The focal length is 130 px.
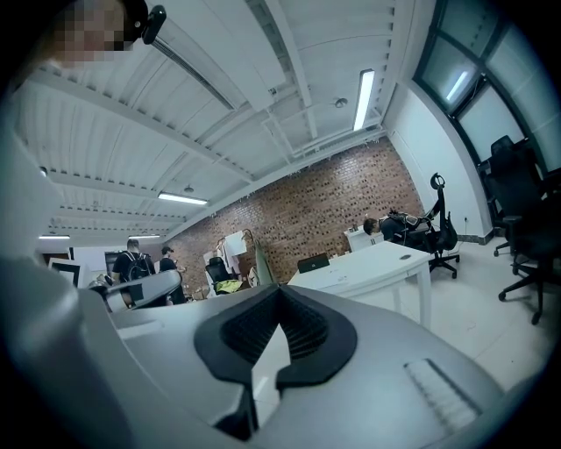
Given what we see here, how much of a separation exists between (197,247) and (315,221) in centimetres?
380.4

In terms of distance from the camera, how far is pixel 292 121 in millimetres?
1987

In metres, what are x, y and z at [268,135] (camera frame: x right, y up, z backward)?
(-0.214, 1.537, -2.183)

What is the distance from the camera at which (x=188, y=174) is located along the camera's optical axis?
2.394 meters

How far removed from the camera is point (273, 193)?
10.126ft

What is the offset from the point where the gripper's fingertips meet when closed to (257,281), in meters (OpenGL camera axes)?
(-0.461, -1.215, -2.411)

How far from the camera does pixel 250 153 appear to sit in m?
2.504

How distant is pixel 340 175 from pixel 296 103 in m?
1.623

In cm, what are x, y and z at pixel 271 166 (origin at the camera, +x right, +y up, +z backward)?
(-22.6, 133.2, -317.1)

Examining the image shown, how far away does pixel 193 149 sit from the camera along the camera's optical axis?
167.4 cm

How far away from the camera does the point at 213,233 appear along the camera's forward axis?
370.0cm

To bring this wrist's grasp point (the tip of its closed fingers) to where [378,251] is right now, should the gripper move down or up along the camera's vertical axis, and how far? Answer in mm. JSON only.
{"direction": "down", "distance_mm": 168}

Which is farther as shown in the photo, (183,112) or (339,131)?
(339,131)

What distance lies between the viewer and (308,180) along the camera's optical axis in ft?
9.222

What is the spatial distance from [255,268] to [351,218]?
2.214m

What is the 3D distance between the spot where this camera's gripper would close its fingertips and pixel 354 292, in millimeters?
602

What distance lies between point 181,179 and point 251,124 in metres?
1.899

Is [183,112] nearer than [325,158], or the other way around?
[183,112]

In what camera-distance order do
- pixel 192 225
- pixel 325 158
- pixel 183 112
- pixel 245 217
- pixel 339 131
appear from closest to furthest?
pixel 183 112 < pixel 339 131 < pixel 325 158 < pixel 245 217 < pixel 192 225

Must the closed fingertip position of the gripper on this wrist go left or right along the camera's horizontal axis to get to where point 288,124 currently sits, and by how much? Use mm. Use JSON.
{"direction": "right", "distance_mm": 156}

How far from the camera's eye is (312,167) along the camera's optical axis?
2.795 metres

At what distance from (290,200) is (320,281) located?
7.757 feet

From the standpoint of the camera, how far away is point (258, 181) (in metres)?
3.223

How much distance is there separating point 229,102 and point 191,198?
86.89 inches

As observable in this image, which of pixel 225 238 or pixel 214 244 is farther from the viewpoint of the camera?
pixel 214 244

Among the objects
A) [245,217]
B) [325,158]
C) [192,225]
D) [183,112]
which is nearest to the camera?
[183,112]

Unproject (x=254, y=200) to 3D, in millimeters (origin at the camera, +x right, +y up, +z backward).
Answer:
(-645, 479, -3261)
